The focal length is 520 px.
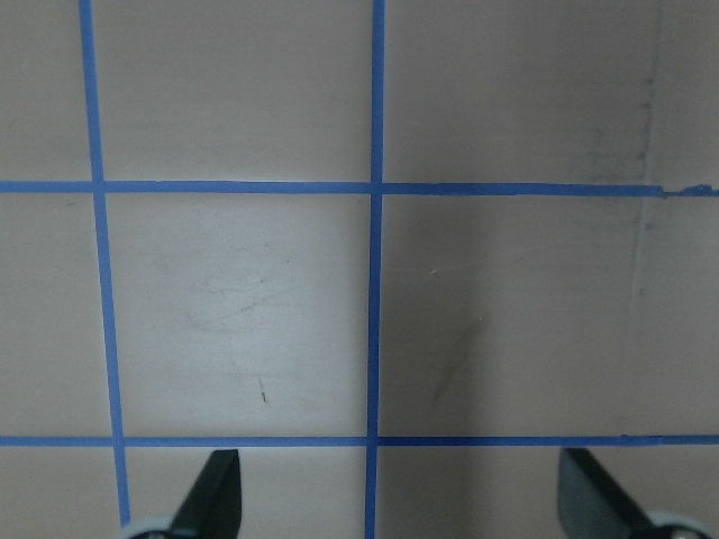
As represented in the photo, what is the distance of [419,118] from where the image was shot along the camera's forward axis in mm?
447

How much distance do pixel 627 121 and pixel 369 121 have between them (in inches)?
8.83

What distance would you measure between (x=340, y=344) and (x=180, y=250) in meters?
0.17

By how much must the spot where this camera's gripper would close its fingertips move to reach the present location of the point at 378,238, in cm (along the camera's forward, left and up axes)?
(30.4, 0.0, 8.6)

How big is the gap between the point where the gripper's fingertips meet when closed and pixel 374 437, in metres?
0.35

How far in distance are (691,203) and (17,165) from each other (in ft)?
1.95

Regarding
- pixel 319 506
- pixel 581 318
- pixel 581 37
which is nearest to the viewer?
pixel 581 37

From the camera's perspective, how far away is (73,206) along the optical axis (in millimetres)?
455

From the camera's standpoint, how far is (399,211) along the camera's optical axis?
1.512ft

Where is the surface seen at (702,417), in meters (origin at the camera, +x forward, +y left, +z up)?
(0.504, -0.329, -0.145)

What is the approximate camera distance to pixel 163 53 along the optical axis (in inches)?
17.05

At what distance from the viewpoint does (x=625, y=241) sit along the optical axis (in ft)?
1.54

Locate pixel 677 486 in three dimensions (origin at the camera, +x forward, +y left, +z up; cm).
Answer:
(51.7, -31.4, -21.8)

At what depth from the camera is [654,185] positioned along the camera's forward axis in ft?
1.51

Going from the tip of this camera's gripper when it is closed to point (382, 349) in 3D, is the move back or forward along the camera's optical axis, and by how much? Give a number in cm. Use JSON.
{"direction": "forward", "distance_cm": 32.4}

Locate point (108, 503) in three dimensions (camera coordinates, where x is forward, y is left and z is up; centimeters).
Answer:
(50.8, 25.1, -23.1)

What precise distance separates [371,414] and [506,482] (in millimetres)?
152

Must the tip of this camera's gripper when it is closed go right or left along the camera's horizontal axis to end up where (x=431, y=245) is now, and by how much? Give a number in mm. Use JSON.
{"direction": "right", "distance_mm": 49}

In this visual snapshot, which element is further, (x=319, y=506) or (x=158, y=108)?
(x=319, y=506)

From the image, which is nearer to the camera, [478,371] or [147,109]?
[147,109]

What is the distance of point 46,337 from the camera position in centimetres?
47.6

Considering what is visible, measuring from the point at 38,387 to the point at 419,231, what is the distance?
383 mm

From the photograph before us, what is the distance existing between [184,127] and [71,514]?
39.4 cm

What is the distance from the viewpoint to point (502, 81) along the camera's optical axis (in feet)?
1.45

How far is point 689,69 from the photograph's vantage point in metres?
0.44

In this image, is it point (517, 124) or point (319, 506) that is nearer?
point (517, 124)

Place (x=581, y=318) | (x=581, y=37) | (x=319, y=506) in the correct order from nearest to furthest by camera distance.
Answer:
1. (x=581, y=37)
2. (x=581, y=318)
3. (x=319, y=506)
